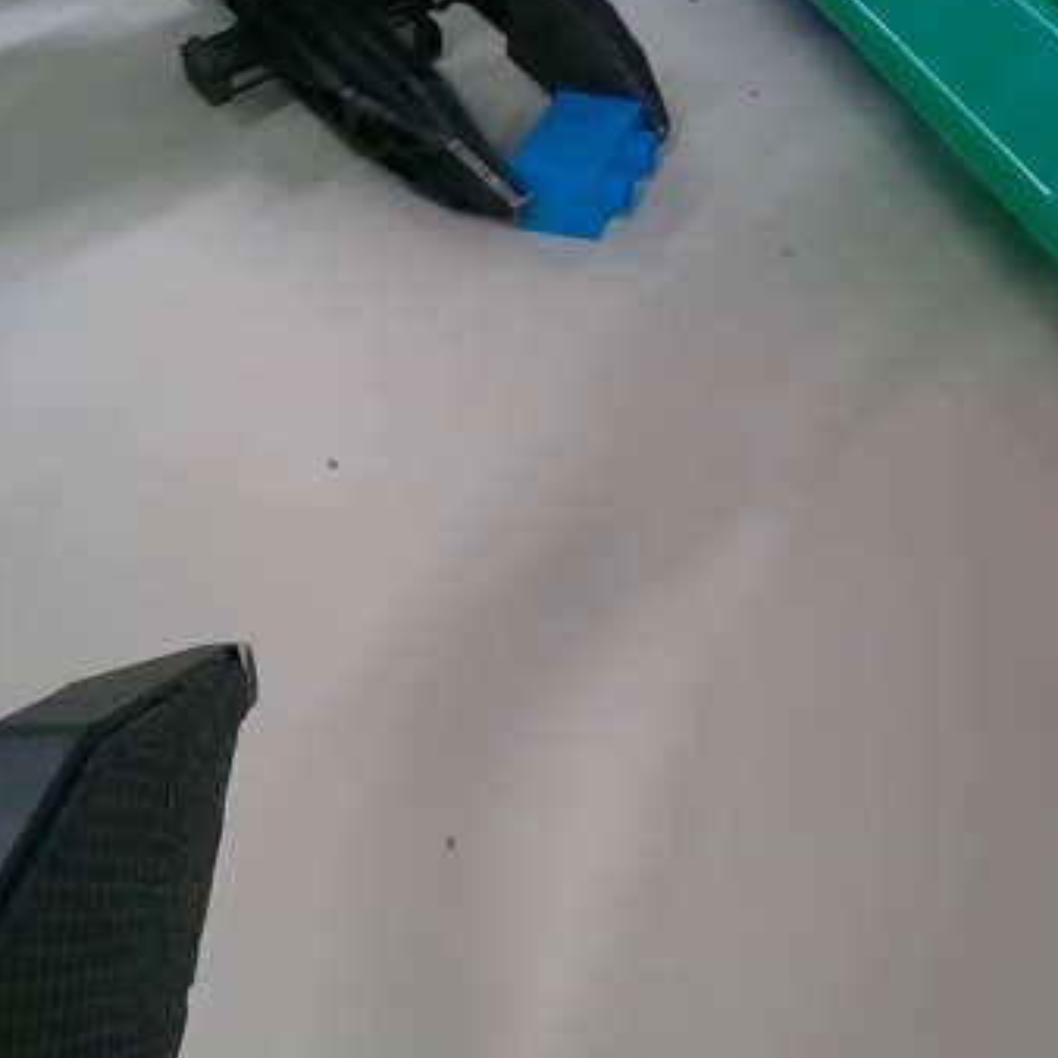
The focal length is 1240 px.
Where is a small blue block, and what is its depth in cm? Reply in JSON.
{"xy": [586, 161], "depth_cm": 25.2}
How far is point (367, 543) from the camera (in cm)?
21.0
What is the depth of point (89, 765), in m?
0.072
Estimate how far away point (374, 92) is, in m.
0.264
